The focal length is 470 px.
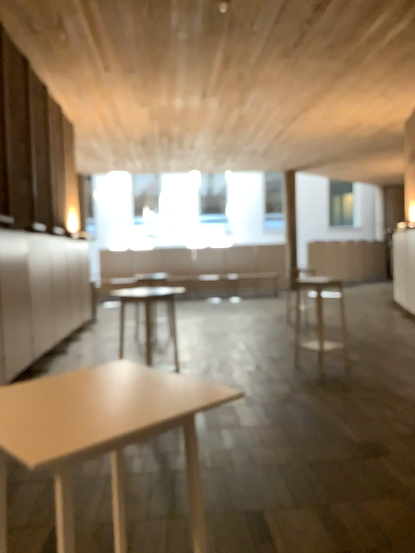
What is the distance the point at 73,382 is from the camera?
1.38m

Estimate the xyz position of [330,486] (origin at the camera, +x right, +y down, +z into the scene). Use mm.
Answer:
(810, 1409, 3053)

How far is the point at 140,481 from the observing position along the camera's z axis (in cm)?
315

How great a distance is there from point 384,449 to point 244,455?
3.54 feet

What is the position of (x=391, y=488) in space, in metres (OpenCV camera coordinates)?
(1.19, 1.40, 3.00)

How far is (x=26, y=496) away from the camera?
3035 millimetres

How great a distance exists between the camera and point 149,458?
3.50 metres

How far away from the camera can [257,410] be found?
444cm

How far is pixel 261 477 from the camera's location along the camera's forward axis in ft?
10.5

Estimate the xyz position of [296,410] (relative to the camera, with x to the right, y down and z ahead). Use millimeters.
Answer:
(848, 1327, 4430)

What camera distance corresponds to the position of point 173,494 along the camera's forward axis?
9.83 feet

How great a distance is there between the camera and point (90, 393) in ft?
4.21

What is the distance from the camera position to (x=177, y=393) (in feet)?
4.16

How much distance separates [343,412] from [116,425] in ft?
12.3

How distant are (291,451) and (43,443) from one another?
2.97 metres
